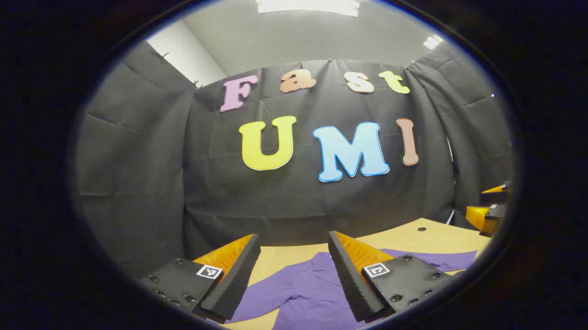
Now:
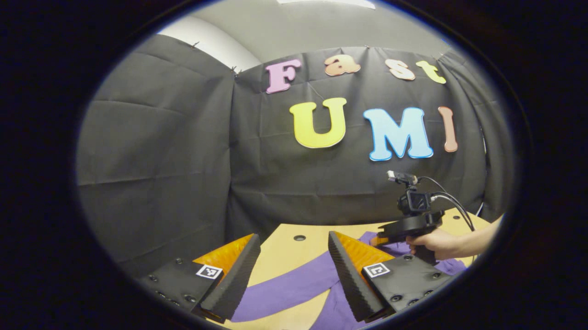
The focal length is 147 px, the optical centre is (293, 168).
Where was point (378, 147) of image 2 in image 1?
[327, 168]
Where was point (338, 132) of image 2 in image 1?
[286, 153]
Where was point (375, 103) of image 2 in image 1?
[326, 120]
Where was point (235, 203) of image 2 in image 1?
[191, 223]
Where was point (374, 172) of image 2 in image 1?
[324, 193]
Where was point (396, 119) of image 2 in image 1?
[348, 137]
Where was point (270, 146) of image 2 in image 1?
[219, 168]
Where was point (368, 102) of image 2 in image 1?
[319, 120]
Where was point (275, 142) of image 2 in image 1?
[224, 163]
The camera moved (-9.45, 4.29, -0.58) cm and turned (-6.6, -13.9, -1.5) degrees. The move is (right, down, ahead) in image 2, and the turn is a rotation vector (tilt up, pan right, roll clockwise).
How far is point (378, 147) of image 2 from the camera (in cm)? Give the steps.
Match in image 1: (327, 168)
Lens distortion: too large to triangulate
Estimated depth ≈ 62.9 cm
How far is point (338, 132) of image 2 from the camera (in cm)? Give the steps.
Match in image 1: (286, 153)
Lens distortion: too large to triangulate
Estimated depth ≈ 72.9 cm
